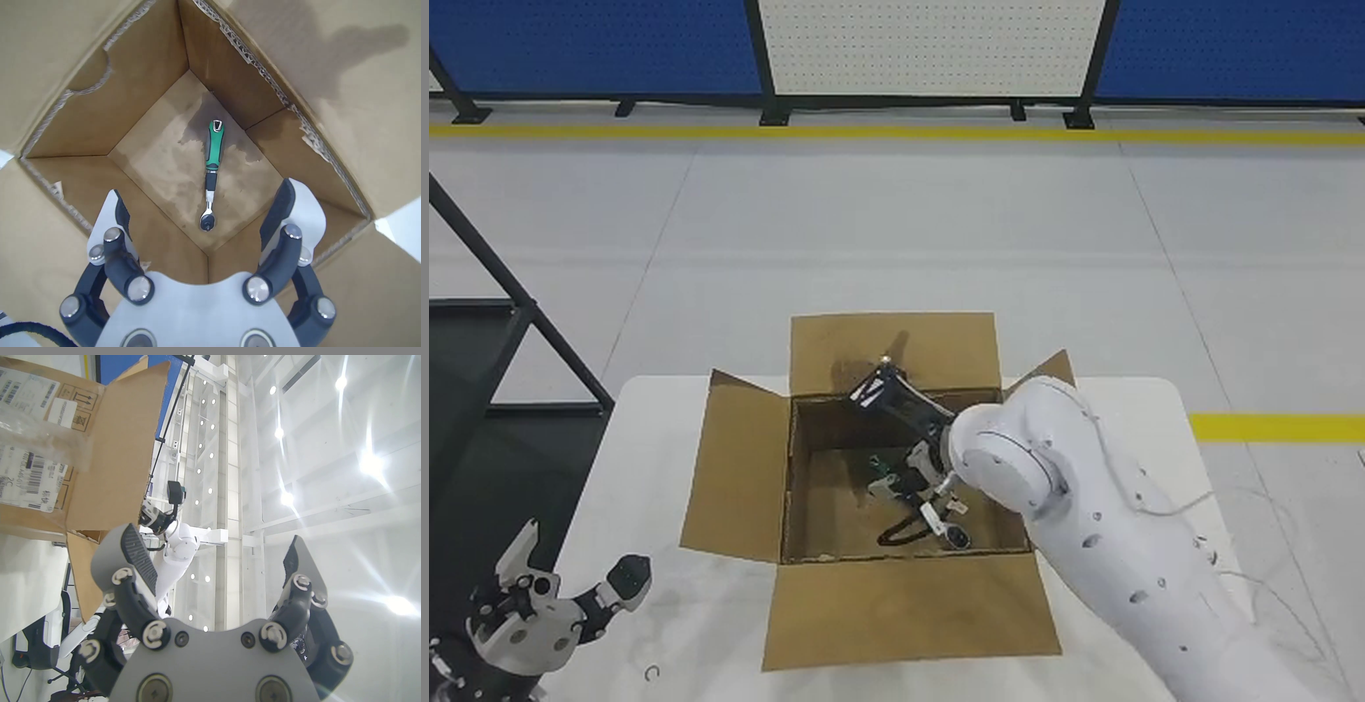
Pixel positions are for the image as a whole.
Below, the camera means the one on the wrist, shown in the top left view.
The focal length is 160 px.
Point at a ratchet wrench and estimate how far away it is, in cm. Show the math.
Pixel: (210, 171)
Edges: (207, 231), (217, 119)
Size in pixels = √((217 − 207)² + (231 − 119)²) = 112 px
Physical size ≈ 20.4 cm
Depth = focal length × physical size / size in pixels = 160 × 20.4 / 112 = 29.1 cm
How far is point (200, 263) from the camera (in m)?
0.286
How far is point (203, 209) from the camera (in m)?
0.313
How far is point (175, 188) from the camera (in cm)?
30.7
